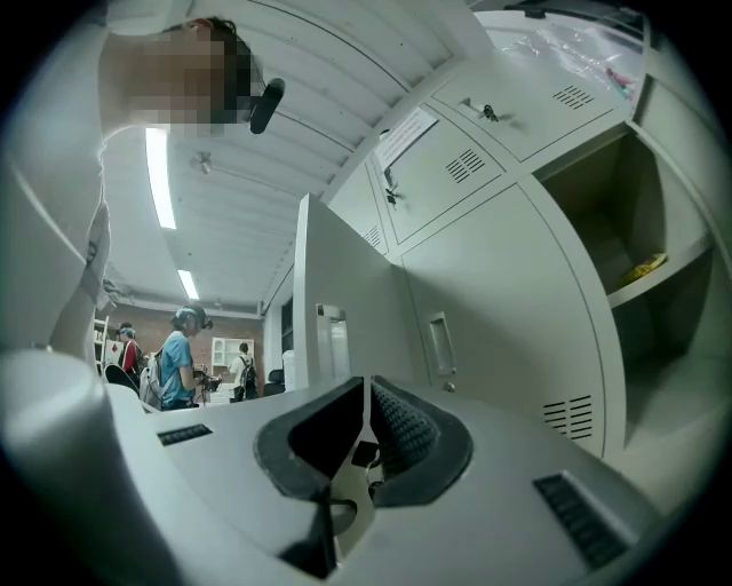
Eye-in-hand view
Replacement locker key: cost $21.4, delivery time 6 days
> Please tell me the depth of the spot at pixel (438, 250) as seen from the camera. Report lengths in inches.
11.5 inches.
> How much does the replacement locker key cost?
The replacement locker key costs $21.4.
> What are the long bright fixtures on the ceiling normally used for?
Lighting the room.
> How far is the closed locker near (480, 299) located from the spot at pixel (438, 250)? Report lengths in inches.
4.5 inches.
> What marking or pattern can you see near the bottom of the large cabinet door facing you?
It has a set of short, dark horizontal vent slots.
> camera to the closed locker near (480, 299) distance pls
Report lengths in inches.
9.0 inches.
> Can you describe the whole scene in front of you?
I'm looking up past a pair of dark gripper pads at a bank of pale metal lockers, with one door standing open and some open shelves on the right. A person wearing something on their head leans in at the upper left, and several other people stand farther back in the room. Long bright lights hang below a ribbed white ceiling.
